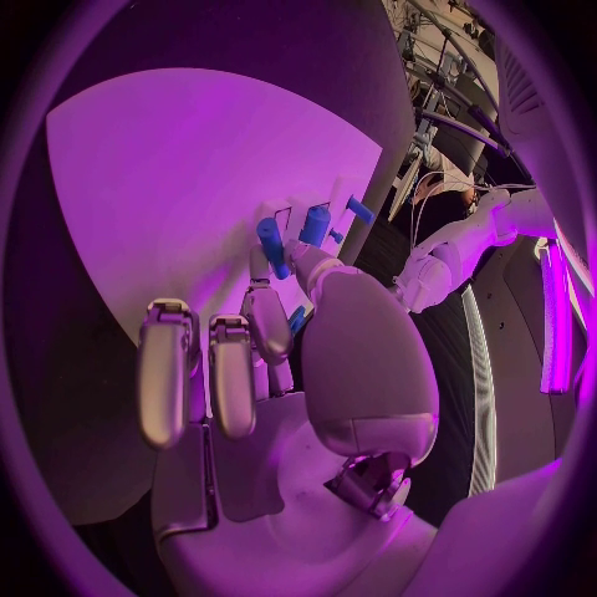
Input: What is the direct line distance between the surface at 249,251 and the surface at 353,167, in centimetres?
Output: 17.7 cm
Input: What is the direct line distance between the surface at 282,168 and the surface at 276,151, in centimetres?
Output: 1.4 cm
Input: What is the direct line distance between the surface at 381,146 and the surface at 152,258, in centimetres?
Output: 35.2 cm
